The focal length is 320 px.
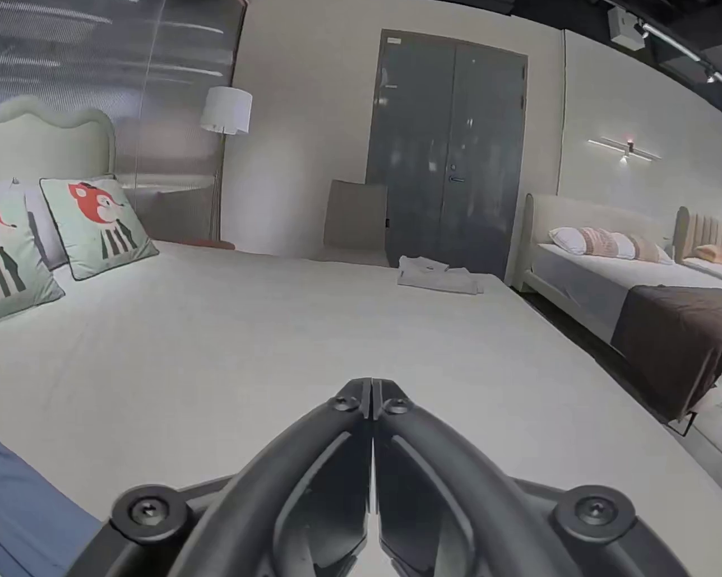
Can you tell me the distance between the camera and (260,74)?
7.935ft

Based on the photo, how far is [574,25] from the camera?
2.053 metres

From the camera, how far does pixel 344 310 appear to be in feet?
2.836

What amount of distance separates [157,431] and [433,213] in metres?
2.768

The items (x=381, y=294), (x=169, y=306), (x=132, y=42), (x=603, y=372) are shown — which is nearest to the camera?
(x=603, y=372)

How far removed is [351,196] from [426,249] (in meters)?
1.199

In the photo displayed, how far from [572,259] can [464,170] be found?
1258 mm

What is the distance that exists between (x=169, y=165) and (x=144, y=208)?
1.296 feet

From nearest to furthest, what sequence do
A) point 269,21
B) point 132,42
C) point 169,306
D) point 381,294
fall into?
point 169,306 → point 381,294 → point 132,42 → point 269,21

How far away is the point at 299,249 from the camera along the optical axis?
290.4 cm

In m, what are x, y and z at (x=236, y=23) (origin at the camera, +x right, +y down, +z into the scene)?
(-1.254, -2.460, 2.174)

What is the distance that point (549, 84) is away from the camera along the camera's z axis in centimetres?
232.4

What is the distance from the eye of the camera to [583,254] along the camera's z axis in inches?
86.52

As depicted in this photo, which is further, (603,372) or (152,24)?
(152,24)

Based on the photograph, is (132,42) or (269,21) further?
(269,21)

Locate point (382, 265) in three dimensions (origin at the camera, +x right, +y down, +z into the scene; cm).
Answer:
(11.9, -12.7, 175.5)

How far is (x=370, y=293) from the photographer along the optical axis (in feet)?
3.311

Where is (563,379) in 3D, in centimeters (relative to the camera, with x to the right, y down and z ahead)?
(41.7, 20.5, 56.8)

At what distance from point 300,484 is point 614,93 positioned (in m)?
4.068

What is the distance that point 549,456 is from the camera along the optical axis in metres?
0.377

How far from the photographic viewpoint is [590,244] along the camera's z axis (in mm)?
2208

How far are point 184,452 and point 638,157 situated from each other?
4230 millimetres

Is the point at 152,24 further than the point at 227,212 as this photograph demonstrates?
No
